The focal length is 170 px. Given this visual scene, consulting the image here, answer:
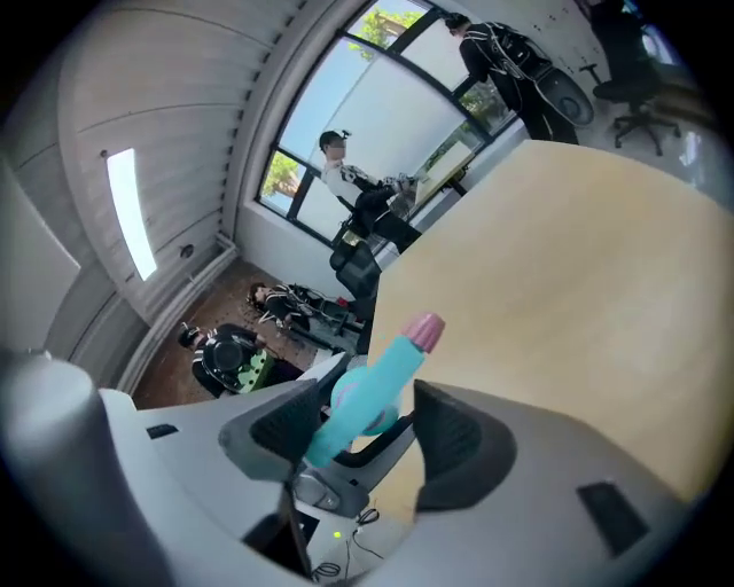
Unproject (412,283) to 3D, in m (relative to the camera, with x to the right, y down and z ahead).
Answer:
(0.189, -0.050, 0.684)

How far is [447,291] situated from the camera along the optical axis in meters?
0.495

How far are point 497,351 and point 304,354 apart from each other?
284.1 cm

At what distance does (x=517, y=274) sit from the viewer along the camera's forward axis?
319 mm

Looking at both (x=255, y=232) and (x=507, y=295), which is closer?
(x=507, y=295)

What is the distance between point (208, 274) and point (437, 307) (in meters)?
2.978

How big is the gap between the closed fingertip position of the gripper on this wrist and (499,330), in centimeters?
34.9

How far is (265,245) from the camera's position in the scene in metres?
2.630

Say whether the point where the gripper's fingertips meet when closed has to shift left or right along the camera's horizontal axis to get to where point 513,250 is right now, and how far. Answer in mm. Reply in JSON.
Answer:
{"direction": "right", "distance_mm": 381}

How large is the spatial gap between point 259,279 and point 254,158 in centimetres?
196.3

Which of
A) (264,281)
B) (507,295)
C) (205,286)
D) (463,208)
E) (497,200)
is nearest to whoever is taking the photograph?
(507,295)

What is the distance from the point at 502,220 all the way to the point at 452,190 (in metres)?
1.786

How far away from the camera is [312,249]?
2603 mm

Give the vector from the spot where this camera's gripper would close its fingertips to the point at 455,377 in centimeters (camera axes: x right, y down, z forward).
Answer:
(20.6, 12.7, 22.9)

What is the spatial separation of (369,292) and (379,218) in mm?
664

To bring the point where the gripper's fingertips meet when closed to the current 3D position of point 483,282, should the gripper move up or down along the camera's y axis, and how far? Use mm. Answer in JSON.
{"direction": "up", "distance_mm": 88}

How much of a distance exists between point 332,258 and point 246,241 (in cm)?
206.5

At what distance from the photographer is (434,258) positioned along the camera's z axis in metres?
0.641

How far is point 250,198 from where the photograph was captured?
2181 millimetres

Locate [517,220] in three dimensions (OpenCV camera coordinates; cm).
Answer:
(42.6, -21.1, 36.8)

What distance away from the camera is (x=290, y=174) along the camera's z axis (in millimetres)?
2050

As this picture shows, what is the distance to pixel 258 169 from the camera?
6.128ft

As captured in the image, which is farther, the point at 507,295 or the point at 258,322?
the point at 258,322

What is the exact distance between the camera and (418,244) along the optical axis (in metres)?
0.819

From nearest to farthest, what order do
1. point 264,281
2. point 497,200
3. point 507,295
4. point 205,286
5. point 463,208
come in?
point 507,295 → point 497,200 → point 463,208 → point 205,286 → point 264,281

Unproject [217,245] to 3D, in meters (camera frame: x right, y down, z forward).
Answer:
(-2.633, -0.896, 2.465)

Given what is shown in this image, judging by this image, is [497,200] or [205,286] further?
[205,286]
